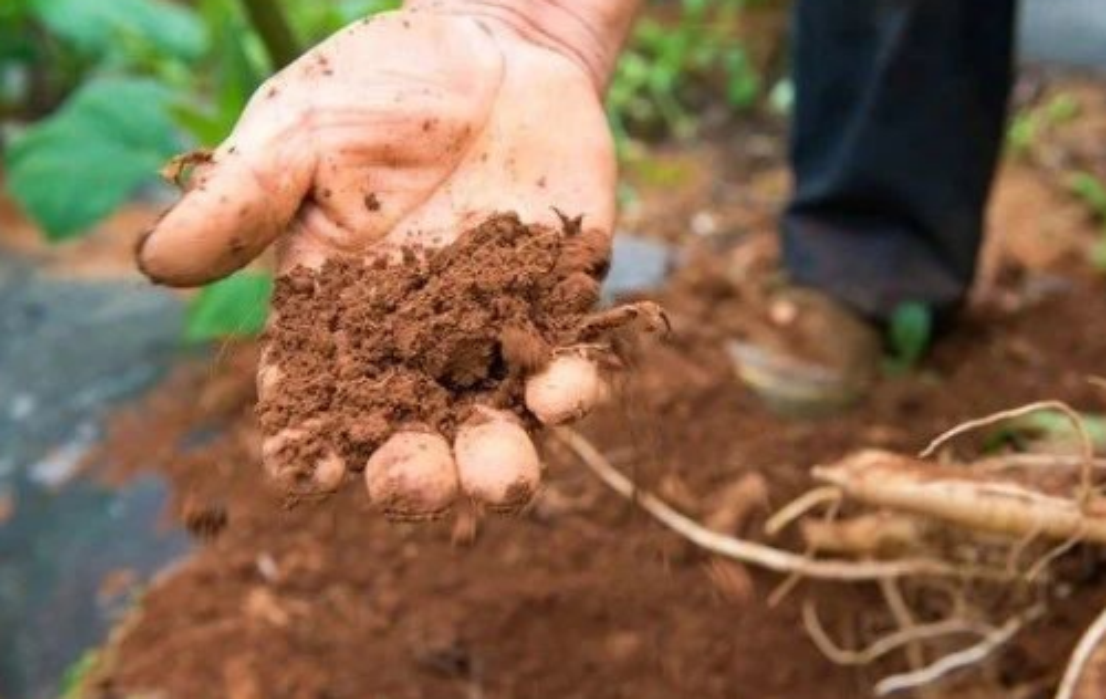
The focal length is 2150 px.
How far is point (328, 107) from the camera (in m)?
0.812
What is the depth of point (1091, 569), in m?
0.918
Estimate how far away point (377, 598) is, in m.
0.980
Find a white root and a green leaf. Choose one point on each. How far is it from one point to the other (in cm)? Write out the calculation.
White root: pixel (748, 547), depth ≈ 93.5 cm
Green leaf: pixel (228, 308), depth ≈ 108.1 cm
Gap in the image plane ≈ 27.0 cm
Depth gap = 108.1 - 93.5 = 14.6 cm
Total distance = √(gap in the image plane² + depth gap²) = √(27.0² + 14.6²) = 30.7 cm
